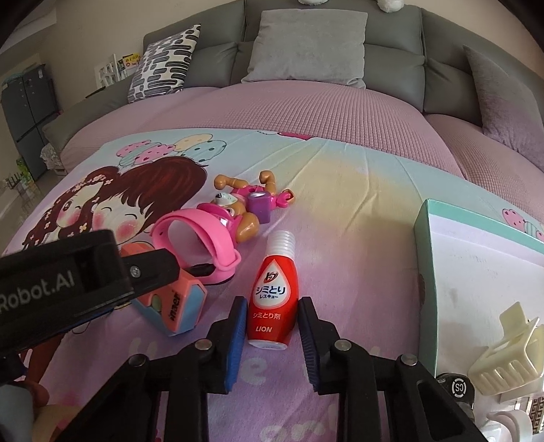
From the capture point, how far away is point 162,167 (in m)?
0.245

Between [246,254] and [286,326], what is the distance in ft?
0.207

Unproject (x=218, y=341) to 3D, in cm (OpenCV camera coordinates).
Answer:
(-2.1, 4.7, 7.6)

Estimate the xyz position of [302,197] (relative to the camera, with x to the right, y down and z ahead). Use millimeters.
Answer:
(26, -21, 190)

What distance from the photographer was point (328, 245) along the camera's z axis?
0.502ft

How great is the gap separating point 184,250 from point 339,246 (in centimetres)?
11.3

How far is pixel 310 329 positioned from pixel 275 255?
5.4cm

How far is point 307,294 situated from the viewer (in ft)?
0.422

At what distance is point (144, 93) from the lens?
0.800 metres

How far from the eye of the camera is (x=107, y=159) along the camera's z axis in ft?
0.987

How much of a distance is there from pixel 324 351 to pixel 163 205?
0.610 feet

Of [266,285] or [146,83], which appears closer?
[266,285]

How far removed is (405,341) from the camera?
0.100 meters

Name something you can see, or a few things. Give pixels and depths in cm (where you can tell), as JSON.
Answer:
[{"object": "pink wristband", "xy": [197, 239]}, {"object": "case", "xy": [174, 304], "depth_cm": 10.4}, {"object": "mint-rimmed white box", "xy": [484, 279]}, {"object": "red LION bottle", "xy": [275, 297], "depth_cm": 10.9}]

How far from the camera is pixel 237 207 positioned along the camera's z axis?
0.149m

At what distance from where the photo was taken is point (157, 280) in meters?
0.093

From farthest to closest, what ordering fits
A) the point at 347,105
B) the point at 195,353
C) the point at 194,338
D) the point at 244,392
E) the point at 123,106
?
the point at 123,106 > the point at 347,105 > the point at 194,338 > the point at 244,392 > the point at 195,353

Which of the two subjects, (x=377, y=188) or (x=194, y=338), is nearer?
(x=194, y=338)
